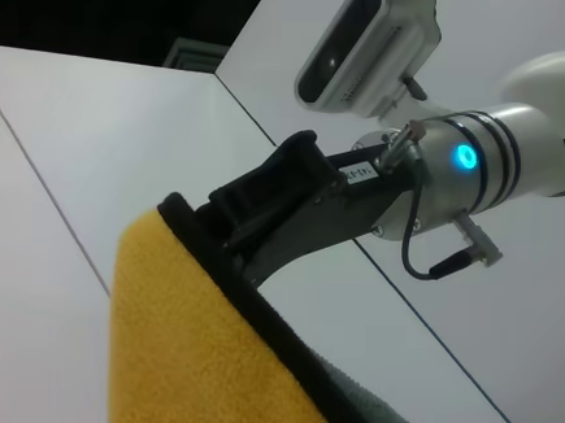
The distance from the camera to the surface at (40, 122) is 79.3 cm.
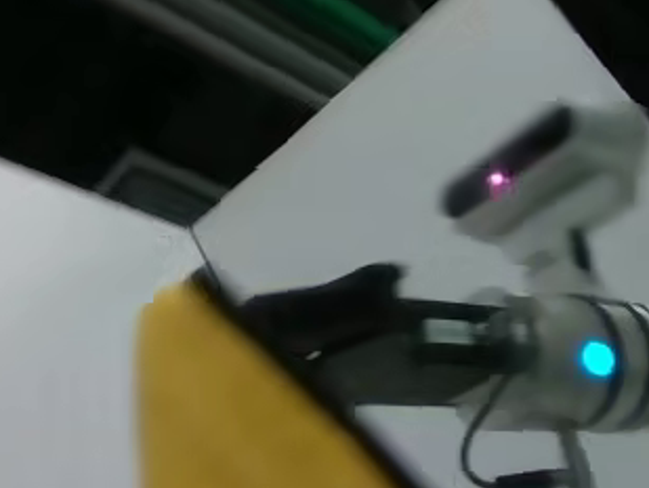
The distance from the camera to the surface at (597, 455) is 84.0 cm.
